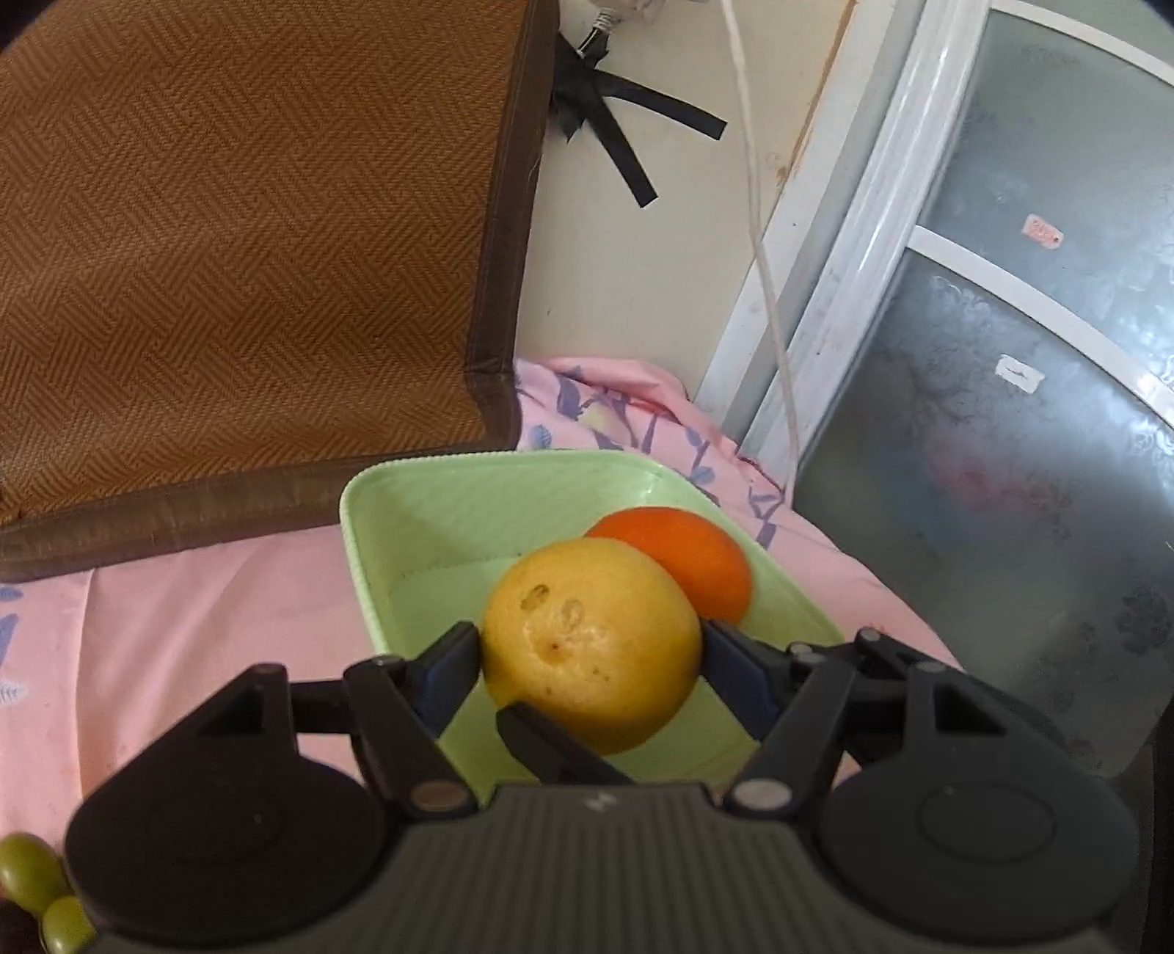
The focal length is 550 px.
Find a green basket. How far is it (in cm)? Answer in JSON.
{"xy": [434, 531], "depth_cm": 24.1}
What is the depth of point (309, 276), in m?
0.246
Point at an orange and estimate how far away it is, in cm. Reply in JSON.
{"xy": [698, 555], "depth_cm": 21.3}
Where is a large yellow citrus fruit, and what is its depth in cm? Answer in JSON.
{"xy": [588, 634], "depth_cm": 12.8}
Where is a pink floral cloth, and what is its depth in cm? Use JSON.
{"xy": [161, 654], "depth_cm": 15.6}
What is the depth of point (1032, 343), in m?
0.307
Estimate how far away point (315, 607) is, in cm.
20.8
